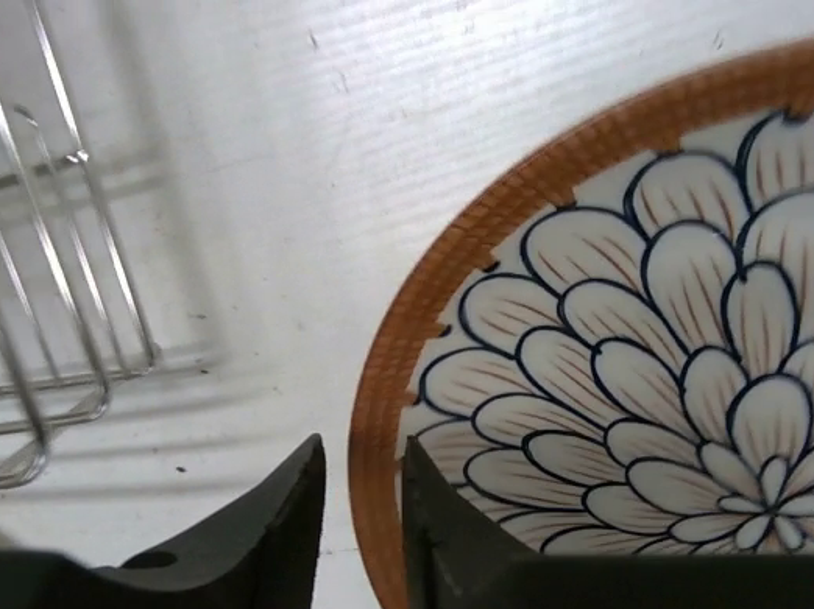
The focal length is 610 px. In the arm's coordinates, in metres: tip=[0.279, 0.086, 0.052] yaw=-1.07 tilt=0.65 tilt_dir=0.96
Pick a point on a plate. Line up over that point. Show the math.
Plate: pixel (632, 354)
Going straight down, the gripper lands at: (380, 432)
Gap right in the image ~ 0.060 m
Gap up in the image ~ 0.022 m
Image right, in the arm's axes = (cos(yaw), sin(yaw)) = (cos(-1.07), sin(-1.07)) = (0.480, -0.877)
Image up, in the arm's axes = (-sin(yaw), cos(yaw)) = (0.877, 0.480)
Move = gap right * image right + gap up * image up = 0.060 * (0.480, -0.877) + 0.022 * (0.877, 0.480) = (0.048, -0.042) m
Goal = tip + move = (0.279, 0.086) + (0.048, -0.042) = (0.327, 0.044) m
Distance to move = sqrt(0.048**2 + (-0.042)**2) = 0.064 m
Already lined up (within 0.02 m)? 0.064 >= 0.02, so no
